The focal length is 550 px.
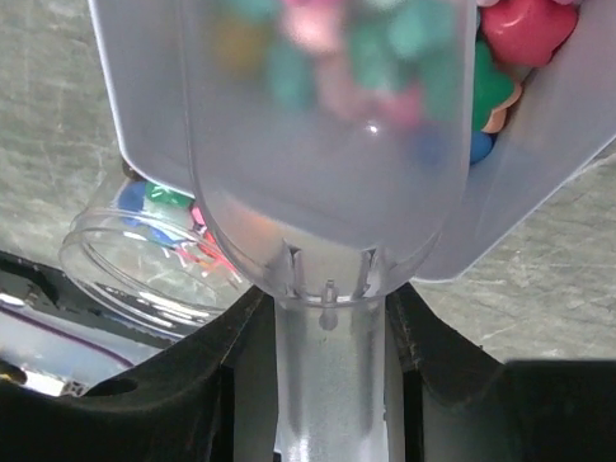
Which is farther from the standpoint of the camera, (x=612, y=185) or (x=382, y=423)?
(x=612, y=185)

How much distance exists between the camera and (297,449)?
0.123m

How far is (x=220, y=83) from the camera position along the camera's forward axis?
111mm

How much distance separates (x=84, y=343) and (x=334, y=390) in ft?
1.889

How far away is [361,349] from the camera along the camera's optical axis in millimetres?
117

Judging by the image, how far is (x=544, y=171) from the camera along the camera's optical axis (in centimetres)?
11.4

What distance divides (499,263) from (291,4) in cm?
18.3

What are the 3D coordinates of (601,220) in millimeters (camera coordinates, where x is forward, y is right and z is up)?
(202, 113, 4)

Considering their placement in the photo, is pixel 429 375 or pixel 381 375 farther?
pixel 381 375

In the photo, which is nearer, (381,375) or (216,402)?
(216,402)

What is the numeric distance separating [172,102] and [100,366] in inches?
25.89

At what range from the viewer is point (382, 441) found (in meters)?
0.122

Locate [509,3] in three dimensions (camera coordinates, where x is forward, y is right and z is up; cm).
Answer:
(12.8, 4.9, 5.5)

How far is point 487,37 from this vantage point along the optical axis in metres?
0.135

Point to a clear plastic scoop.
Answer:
[318, 98]

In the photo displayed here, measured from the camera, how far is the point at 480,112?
0.145m

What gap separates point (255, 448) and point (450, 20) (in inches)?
3.44

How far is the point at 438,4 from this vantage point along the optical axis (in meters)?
0.105

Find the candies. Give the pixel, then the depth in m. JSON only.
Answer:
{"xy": [527, 14], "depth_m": 0.127}
